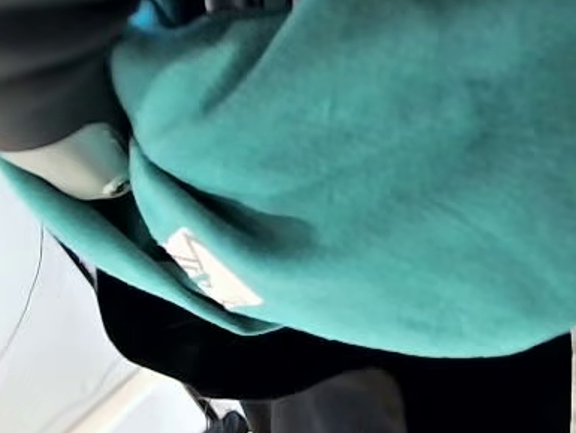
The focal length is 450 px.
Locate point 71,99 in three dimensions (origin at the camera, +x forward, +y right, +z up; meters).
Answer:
(0.073, -0.036, 0.019)

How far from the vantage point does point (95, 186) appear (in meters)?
0.09

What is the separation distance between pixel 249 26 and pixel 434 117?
0.03 m

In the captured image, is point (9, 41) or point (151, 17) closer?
point (9, 41)

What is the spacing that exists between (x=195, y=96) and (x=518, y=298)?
57mm

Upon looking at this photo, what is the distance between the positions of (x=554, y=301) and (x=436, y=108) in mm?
33

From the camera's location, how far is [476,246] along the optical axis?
0.218 ft

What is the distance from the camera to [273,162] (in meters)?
0.07

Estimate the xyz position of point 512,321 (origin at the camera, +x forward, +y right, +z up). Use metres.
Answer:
(0.070, 0.034, -0.016)

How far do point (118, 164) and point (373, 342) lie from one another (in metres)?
0.06

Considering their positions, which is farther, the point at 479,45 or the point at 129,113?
the point at 129,113

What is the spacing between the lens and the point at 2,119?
0.237 feet

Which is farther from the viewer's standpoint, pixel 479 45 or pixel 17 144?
pixel 17 144

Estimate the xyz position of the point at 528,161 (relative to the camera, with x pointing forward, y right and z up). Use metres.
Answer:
(0.059, 0.032, 0.007)

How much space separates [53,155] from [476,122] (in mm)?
72

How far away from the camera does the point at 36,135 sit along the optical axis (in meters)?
0.08

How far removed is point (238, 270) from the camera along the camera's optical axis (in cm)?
8.0

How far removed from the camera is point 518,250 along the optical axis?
65mm

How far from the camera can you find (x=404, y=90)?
0.06 m

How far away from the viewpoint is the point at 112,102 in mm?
80

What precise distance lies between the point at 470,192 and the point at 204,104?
41 mm
